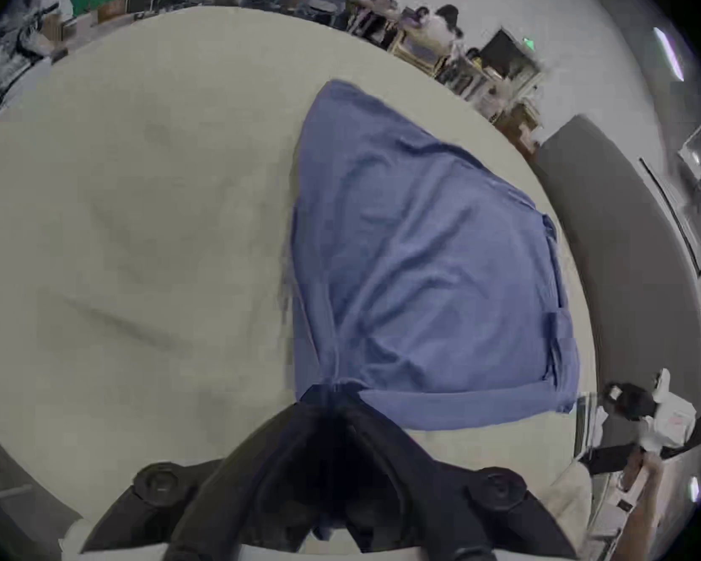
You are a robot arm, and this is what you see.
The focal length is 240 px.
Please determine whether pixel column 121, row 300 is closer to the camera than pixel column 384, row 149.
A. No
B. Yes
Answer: B. Yes
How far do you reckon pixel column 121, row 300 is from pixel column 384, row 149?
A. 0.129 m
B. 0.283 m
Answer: B. 0.283 m
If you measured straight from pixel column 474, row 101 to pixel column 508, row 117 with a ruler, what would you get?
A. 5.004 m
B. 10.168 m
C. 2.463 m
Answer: C. 2.463 m
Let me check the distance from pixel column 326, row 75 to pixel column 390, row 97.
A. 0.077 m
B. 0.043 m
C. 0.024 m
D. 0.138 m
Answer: D. 0.138 m
